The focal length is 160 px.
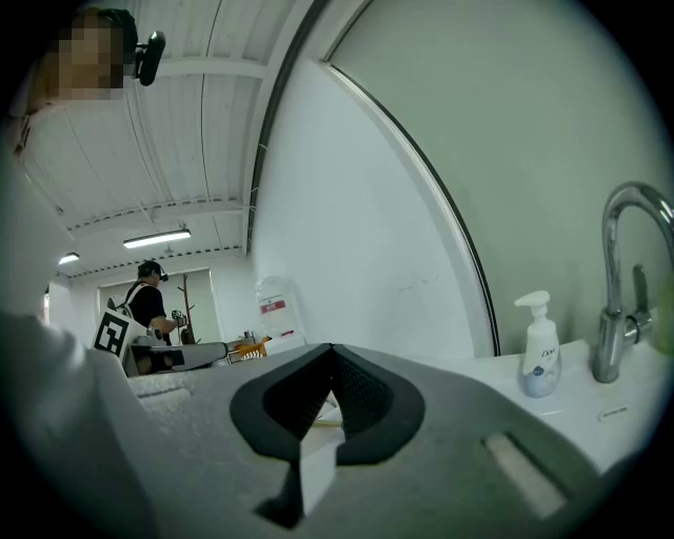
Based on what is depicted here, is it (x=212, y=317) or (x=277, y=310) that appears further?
(x=212, y=317)

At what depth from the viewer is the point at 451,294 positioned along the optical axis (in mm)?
290

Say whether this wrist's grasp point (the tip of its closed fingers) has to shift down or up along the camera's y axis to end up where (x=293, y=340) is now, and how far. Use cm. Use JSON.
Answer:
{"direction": "down", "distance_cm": 47.3}

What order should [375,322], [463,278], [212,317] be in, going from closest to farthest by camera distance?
[463,278] < [375,322] < [212,317]

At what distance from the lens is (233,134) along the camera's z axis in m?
1.17

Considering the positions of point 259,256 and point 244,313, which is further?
point 244,313

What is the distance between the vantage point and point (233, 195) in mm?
2015

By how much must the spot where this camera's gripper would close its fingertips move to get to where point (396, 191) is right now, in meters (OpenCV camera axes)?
(0.160, -0.248, 0.256)

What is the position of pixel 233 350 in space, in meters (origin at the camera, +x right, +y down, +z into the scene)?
(-2.382, 1.903, 3.094)

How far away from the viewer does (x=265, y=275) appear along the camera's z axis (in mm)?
2107

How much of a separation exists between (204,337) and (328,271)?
425.2 cm

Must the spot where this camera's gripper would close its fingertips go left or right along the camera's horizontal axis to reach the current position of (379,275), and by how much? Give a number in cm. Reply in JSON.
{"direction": "right", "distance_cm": 13.7}

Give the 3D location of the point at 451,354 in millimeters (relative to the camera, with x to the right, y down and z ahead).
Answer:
(268, 199, 295)

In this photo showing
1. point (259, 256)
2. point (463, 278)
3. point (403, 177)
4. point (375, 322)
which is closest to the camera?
point (463, 278)

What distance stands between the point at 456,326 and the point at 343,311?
43.5 cm

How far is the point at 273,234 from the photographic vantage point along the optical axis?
1455 mm

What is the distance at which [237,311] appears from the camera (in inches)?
136.31

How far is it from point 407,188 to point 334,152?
37.2 cm

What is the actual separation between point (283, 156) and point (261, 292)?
1.03 metres

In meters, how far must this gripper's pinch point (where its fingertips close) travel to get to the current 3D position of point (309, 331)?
1.02

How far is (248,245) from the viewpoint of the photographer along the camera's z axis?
3428 millimetres

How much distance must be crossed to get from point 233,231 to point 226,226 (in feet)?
0.72

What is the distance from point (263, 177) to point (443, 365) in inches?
81.69

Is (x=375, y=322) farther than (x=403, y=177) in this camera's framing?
Yes

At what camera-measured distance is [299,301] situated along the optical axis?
1094 millimetres

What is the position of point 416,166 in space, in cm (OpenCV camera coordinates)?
(23.1, -29.1, 38.0)

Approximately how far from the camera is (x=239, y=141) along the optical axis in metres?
1.28
